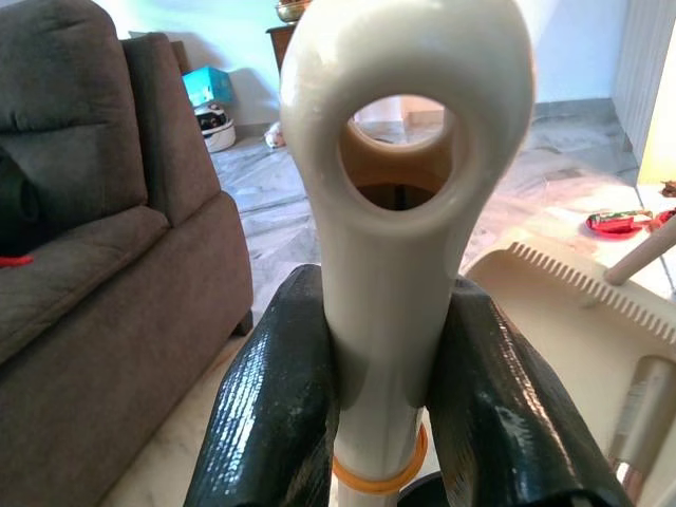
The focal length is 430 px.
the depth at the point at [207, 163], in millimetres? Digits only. 1032
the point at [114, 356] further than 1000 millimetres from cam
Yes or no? no
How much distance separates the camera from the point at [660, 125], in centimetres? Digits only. 143.1
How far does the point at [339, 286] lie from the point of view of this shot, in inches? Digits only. 2.6
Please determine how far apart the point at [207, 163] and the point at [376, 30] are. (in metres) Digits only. 1.026
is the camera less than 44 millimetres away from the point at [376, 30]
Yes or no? no
